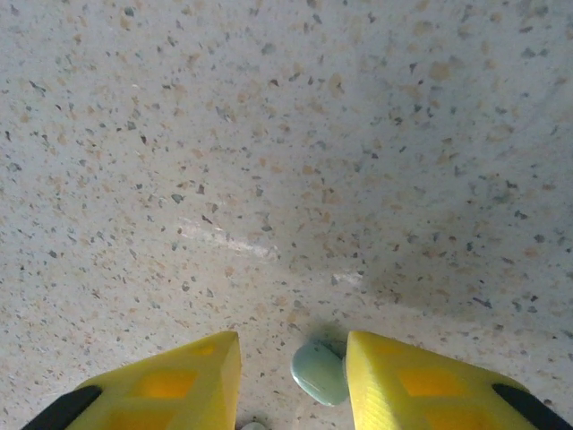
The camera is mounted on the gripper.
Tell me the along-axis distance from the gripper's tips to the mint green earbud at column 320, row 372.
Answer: 1.0 centimeters
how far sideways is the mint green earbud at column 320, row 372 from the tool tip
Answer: 0.9 centimeters to the right
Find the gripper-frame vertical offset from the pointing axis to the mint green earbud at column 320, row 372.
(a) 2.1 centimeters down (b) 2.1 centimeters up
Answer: (a)
